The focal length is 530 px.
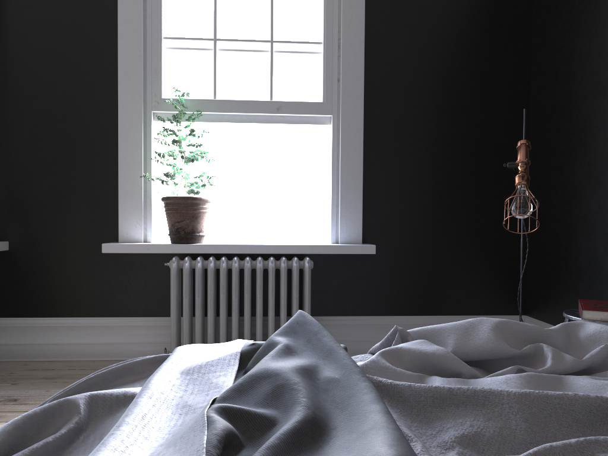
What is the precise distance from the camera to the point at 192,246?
3.82m

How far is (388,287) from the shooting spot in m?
4.24

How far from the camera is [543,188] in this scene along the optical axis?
13.3ft

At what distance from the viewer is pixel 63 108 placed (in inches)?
158

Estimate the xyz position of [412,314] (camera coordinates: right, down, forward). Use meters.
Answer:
(0.88, 0.62, 4.26)

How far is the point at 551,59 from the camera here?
3956mm

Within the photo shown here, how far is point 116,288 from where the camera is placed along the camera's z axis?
13.4 ft

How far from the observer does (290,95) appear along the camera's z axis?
13.3 ft

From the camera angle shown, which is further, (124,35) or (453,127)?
(453,127)

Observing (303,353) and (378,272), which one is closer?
(303,353)

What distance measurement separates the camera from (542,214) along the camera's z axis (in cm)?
407

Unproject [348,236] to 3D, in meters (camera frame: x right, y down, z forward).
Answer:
(0.35, -0.02, 4.06)

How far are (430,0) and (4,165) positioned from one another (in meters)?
3.54

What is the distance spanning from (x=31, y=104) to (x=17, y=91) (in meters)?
0.14

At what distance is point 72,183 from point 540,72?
12.2 ft

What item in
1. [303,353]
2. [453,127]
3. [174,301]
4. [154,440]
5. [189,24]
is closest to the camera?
[154,440]

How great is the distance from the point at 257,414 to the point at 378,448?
265mm

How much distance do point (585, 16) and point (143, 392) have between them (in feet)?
12.3

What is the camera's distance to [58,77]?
400 centimetres

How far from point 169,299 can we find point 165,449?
332cm

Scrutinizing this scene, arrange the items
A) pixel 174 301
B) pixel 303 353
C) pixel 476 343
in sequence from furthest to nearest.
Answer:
pixel 174 301 > pixel 476 343 > pixel 303 353

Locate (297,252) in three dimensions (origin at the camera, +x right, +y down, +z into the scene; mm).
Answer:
(-46, 100, 3877)

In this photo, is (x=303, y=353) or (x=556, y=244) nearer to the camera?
(x=303, y=353)
